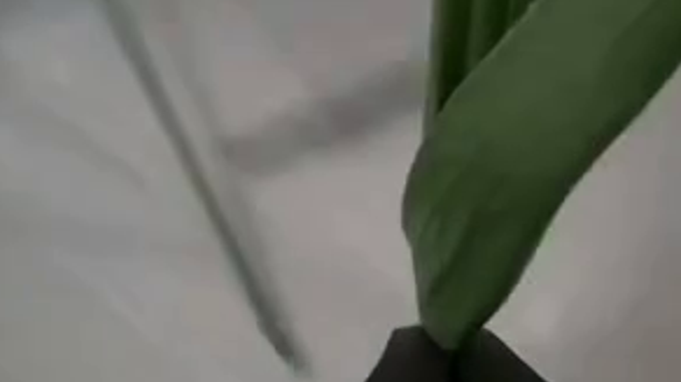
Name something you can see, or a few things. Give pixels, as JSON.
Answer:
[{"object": "green-stemmed flower", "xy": [521, 150]}]

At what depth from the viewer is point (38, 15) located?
329 millimetres

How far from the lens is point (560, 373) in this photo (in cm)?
20.3

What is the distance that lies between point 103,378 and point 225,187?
0.291ft

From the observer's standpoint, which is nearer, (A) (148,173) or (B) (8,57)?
(A) (148,173)

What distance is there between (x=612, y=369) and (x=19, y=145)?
25.2cm

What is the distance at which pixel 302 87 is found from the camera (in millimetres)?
257

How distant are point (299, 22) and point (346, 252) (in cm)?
8.1

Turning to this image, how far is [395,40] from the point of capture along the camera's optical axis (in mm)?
242

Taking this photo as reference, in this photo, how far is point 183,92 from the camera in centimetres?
28.3

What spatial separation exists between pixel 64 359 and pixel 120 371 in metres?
0.030

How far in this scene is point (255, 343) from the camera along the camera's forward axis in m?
0.254

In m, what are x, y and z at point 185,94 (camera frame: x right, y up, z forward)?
(-0.056, 0.035, 0.282)

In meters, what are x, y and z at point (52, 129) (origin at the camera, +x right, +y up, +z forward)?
(-0.117, 0.025, 0.317)

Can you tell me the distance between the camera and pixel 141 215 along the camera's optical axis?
0.941 ft

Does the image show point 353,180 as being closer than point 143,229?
Yes

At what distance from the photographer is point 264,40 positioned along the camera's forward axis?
267 mm

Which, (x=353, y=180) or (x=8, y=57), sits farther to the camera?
(x=8, y=57)
